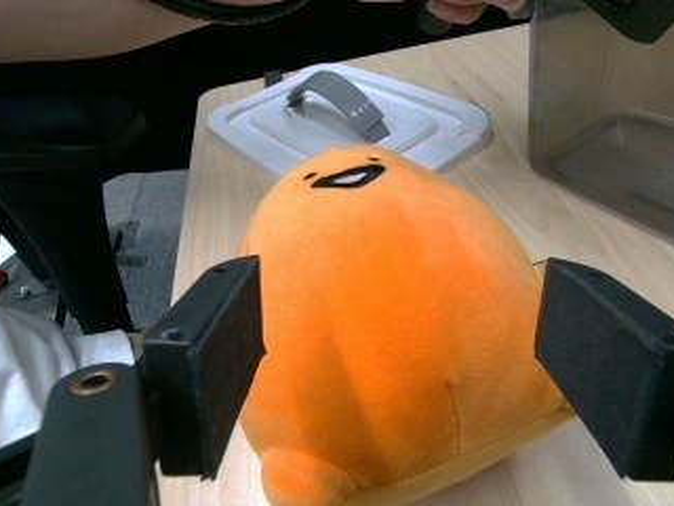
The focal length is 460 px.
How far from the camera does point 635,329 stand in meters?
0.07

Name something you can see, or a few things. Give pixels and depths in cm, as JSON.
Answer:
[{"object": "toy", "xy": [384, 338], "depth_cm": 13.1}]

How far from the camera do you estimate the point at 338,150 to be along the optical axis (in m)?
0.19

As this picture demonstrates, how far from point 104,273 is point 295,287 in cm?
42.5

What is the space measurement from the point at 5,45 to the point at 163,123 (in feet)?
3.09

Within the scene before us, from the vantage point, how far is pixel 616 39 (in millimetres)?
221

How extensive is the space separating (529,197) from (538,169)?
0.03 m

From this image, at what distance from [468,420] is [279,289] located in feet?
0.23

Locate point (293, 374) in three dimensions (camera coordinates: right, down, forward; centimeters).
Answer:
(-1.3, 3.6, 13.6)

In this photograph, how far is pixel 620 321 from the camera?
0.07 m

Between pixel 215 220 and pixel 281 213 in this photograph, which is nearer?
pixel 281 213

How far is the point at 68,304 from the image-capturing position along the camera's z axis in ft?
1.70

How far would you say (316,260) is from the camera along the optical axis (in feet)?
0.48

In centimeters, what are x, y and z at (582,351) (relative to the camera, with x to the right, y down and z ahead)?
(4.5, 1.8, 8.1)

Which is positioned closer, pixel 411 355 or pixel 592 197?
pixel 411 355

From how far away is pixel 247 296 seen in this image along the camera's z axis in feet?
0.30

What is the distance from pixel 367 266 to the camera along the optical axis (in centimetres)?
14.1

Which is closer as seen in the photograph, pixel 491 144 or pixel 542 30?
pixel 542 30
